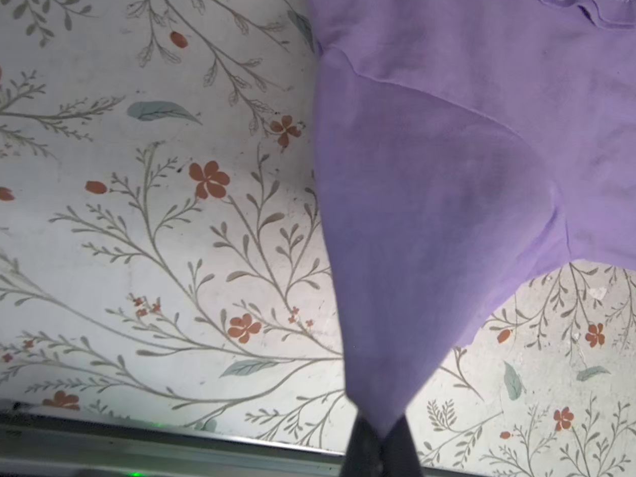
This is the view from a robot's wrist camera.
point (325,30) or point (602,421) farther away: Point (602,421)
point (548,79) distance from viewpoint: 18.4 cm
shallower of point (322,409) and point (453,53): Point (453,53)
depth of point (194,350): 20.3 cm
